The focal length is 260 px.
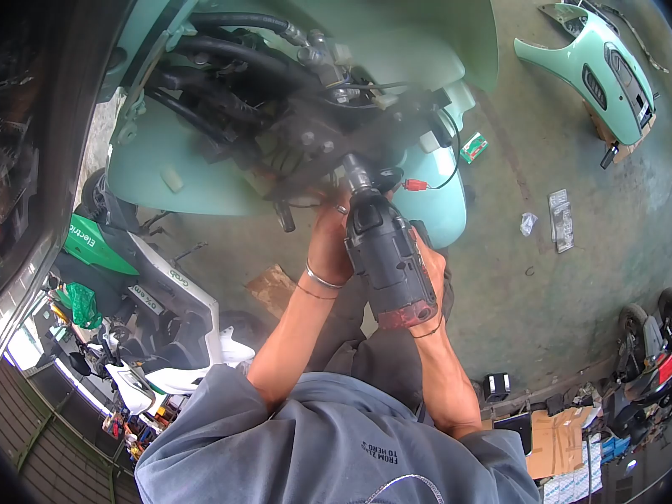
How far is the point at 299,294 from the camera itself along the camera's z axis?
0.334m

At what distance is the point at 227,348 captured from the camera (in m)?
1.401

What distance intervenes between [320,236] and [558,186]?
1.248 metres

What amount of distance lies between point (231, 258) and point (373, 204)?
60.34 inches

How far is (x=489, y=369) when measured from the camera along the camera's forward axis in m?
1.618

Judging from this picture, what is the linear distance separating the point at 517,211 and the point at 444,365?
1.039m

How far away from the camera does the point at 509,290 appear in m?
1.204

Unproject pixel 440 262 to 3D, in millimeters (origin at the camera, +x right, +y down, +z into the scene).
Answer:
(114, 12, 268)

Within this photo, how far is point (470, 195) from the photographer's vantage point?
98.9 centimetres

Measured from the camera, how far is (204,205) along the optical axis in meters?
0.315

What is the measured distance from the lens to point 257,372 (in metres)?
0.354

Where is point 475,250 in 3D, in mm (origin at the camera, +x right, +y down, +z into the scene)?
(686, -6, 1152)

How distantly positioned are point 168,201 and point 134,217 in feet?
4.540

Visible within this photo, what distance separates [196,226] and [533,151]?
191.8cm

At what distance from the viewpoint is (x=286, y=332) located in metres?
0.343

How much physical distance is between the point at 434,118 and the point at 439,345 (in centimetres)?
25.4

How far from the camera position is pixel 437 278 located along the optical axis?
260 millimetres

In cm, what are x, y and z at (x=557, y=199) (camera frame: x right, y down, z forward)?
(106.3, -25.1, 88.4)
